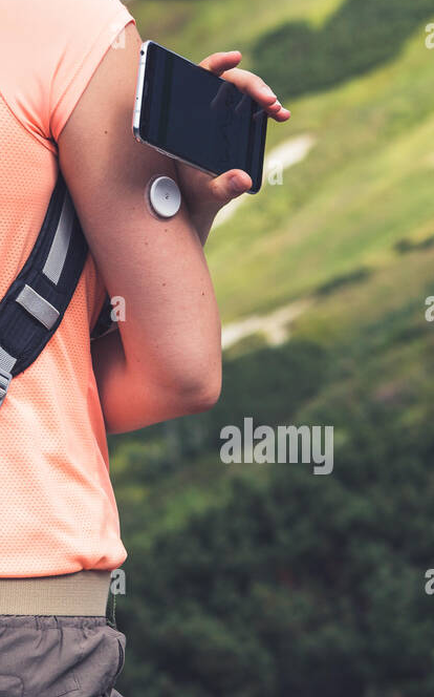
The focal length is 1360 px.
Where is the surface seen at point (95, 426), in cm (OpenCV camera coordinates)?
(-18, 12, 201)

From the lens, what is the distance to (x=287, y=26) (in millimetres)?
57538

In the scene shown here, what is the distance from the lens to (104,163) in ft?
6.07

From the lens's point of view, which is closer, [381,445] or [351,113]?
[381,445]

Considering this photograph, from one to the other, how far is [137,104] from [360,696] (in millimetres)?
7836

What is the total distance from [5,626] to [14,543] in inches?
4.3

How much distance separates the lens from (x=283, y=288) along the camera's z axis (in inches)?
1324

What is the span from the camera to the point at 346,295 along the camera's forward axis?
28079 mm

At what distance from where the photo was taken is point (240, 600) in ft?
32.0

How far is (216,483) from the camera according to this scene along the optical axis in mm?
17900

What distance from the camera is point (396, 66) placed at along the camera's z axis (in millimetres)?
49462

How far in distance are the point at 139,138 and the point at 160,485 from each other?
1779cm

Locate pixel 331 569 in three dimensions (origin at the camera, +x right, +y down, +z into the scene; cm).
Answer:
(85, 164, 1003)

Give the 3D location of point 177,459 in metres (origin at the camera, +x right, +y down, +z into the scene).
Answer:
(-0.59, 1.67, 20.55)

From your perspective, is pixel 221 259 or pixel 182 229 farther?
pixel 221 259

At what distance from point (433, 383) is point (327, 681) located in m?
9.91

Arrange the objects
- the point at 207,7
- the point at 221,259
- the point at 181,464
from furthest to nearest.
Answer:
the point at 207,7 > the point at 221,259 > the point at 181,464

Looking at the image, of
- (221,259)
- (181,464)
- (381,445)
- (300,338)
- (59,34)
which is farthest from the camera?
(221,259)

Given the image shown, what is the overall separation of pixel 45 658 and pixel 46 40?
0.80 metres

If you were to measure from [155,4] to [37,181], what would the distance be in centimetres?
6293

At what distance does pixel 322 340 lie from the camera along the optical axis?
2604 centimetres

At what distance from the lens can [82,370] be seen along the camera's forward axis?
1.96m

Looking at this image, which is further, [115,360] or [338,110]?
[338,110]
